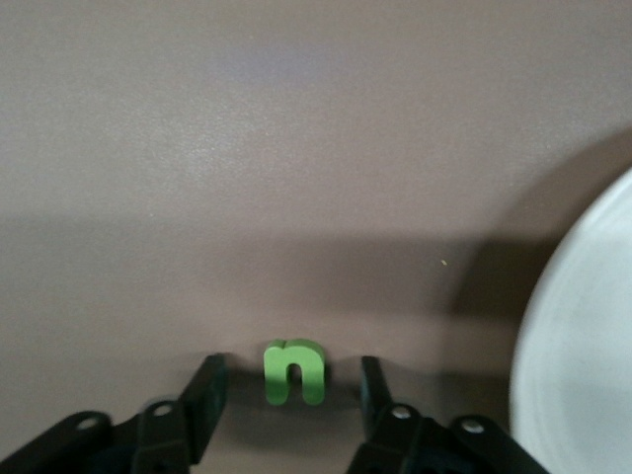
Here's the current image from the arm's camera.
Can you estimate how far point (x=528, y=146) is from point (x=156, y=84), in m?
=> 0.144
how far away is point (x=551, y=336) from the camera in this shot
Measure in m.
=> 0.131
What's the camera's distance to point (x=400, y=204), in m?
=> 0.147
Estimate depth: point (x=166, y=50). Measure in m.
=> 0.147
Can you tell how far point (x=156, y=84) is from the camera, in m?
=> 0.148
please estimate depth for point (x=47, y=223)
Measure in m.
=> 0.156
What is the distance between the camera and point (x=429, y=126), in m?
=> 0.144
What distance separates point (x=528, y=146) from the camera, in m?
=> 0.142
